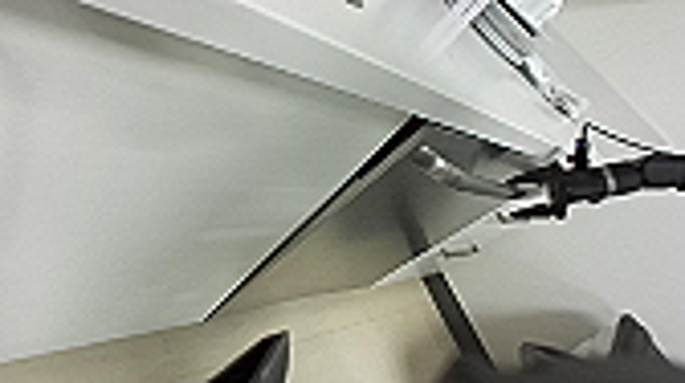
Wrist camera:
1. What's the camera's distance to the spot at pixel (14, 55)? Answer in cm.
23.5 cm
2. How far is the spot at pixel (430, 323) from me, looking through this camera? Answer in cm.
157.4 cm
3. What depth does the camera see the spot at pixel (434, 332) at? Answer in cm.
155.5 cm
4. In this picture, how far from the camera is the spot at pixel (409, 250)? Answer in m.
1.090 m
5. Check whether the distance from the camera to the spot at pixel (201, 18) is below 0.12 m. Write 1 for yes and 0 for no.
0
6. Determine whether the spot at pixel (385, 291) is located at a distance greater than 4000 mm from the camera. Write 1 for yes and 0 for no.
0
